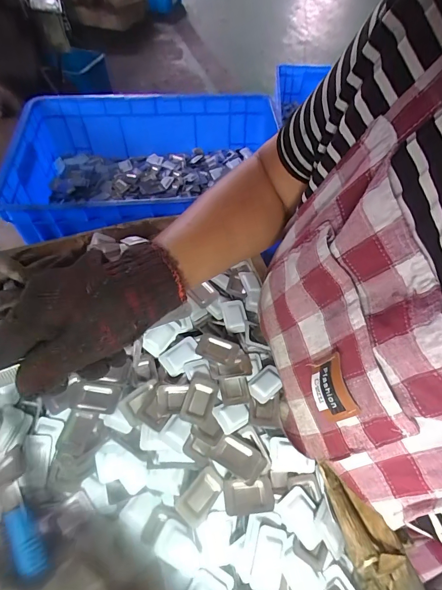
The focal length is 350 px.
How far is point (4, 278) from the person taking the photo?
0.371 meters

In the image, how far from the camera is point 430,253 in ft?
0.663

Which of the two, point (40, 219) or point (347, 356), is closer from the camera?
point (347, 356)

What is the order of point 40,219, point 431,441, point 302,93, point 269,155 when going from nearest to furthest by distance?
point 431,441
point 269,155
point 40,219
point 302,93

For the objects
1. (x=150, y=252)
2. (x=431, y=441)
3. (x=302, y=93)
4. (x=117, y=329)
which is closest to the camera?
(x=431, y=441)

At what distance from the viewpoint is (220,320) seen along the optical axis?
39.5cm

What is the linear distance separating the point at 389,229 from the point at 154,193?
2.010ft

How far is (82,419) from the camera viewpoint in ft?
1.006

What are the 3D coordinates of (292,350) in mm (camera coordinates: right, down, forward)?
(58, 45, 282)

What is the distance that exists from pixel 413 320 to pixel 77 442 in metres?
0.275

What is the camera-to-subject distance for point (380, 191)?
8.31 inches

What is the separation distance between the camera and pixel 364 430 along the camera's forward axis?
0.721 feet

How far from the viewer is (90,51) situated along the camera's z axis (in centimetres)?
178.8

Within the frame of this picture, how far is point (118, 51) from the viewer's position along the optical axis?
7.470 ft

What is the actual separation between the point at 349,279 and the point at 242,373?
0.490ft

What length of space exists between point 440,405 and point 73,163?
0.865m

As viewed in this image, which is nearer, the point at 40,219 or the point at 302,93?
the point at 40,219

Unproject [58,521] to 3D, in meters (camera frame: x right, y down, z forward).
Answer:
(-0.130, 0.182, 0.278)

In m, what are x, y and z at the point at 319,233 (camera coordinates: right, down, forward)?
(0.071, -0.044, 0.255)

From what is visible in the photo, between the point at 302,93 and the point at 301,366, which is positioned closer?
the point at 301,366

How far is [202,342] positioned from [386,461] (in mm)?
195

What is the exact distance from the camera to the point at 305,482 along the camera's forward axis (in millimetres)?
287

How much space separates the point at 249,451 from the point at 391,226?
0.206 meters
